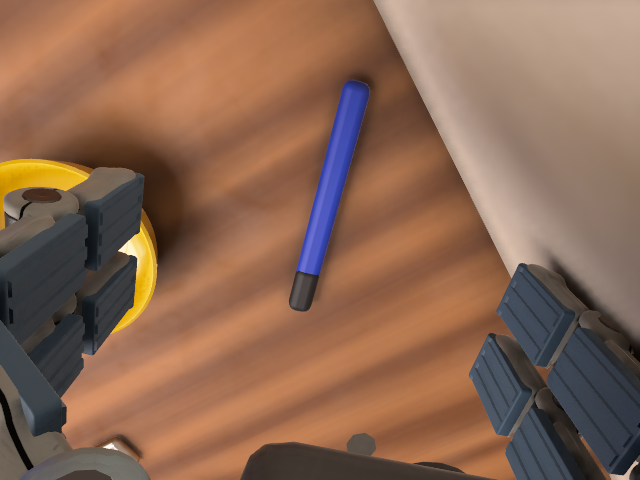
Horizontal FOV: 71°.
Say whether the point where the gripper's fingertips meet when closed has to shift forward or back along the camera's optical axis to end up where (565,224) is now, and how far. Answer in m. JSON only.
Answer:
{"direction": "back", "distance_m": 0.040}

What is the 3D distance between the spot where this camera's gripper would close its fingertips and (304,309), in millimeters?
123

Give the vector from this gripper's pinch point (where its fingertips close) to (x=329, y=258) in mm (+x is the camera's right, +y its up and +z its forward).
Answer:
(5, 4, 117)

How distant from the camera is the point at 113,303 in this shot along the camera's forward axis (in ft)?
0.439

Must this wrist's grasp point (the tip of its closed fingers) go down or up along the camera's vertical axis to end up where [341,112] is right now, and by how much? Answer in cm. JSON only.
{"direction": "up", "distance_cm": 7.7}

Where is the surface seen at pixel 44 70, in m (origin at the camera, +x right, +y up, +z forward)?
(-0.136, 0.084, 0.224)

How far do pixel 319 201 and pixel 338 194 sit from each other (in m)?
0.011

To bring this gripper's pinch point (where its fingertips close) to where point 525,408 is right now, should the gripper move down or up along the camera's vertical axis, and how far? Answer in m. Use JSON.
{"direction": "down", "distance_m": 0.036}

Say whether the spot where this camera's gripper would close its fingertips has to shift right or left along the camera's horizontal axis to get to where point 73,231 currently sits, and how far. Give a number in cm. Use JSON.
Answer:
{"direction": "left", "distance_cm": 5.5}

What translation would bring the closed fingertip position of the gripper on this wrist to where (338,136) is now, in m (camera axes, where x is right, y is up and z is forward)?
(0.008, 0.067, 0.078)

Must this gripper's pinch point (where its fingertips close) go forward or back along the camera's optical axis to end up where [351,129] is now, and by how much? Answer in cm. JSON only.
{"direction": "forward", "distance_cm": 7.7}

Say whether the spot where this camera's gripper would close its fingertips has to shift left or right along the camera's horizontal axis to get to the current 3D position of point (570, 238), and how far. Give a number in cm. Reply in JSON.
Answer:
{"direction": "right", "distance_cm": 6.1}

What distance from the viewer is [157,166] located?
244 mm

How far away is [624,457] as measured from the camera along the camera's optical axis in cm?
9.4

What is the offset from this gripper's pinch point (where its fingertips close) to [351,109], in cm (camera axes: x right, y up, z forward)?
(1.5, 7.8, 7.3)

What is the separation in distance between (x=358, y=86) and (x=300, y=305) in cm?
12.6

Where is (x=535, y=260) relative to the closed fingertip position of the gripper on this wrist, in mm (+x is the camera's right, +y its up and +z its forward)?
(80, 7, 20)

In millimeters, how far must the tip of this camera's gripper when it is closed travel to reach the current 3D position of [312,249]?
104

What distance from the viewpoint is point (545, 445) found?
116mm
